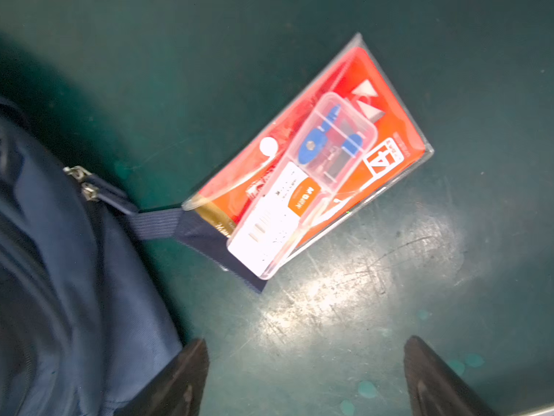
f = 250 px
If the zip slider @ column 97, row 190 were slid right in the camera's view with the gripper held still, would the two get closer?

Yes

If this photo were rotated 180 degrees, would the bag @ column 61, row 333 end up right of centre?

Yes

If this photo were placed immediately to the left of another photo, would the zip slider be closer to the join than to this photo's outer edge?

No

